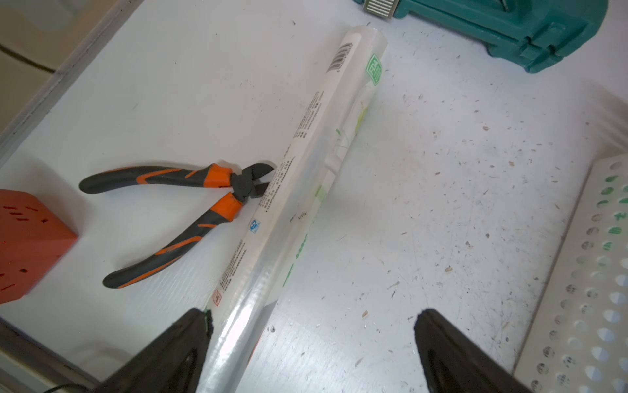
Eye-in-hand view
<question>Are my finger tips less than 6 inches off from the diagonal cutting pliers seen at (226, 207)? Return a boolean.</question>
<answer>True</answer>
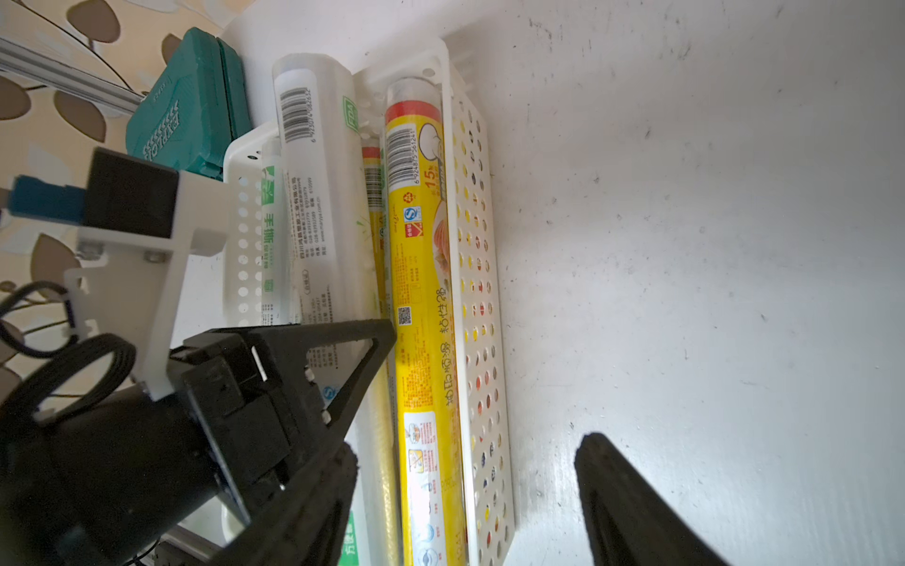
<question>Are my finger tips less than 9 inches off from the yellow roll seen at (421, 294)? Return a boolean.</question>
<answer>True</answer>
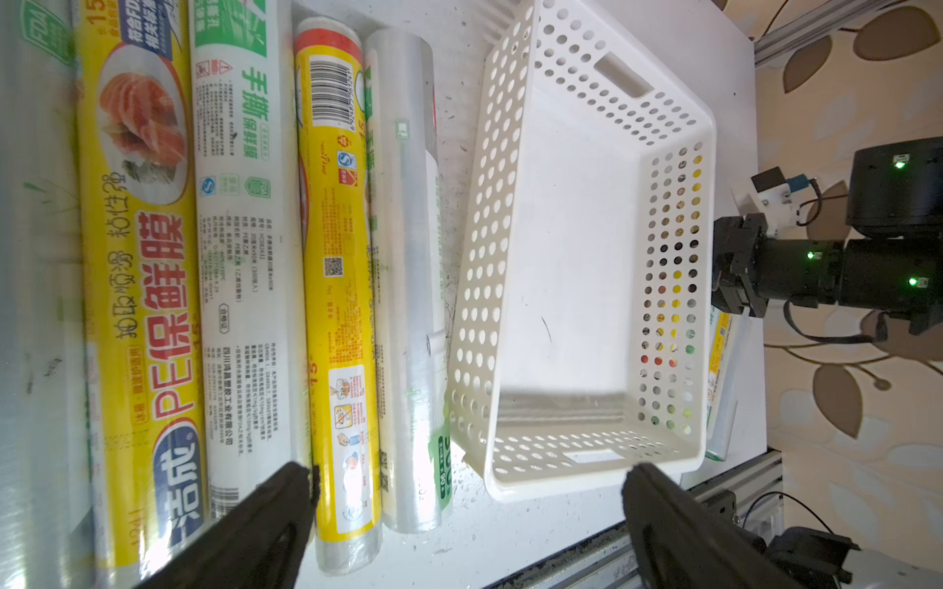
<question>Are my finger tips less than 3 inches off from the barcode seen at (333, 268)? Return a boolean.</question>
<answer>False</answer>
